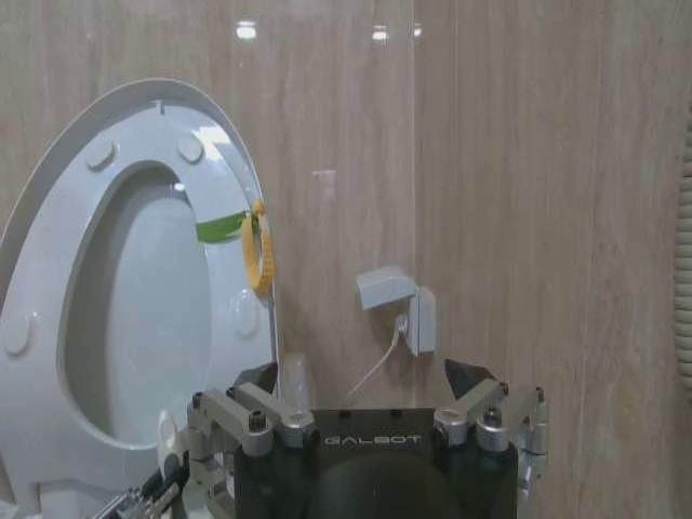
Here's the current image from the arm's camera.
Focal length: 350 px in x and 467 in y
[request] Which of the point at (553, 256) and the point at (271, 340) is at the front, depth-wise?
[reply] point at (553, 256)
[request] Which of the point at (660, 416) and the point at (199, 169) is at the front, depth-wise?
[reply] point at (660, 416)
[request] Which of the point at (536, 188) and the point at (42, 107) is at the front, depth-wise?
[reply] point at (536, 188)
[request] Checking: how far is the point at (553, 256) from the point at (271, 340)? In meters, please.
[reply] 0.338
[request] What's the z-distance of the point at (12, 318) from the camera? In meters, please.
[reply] 0.452
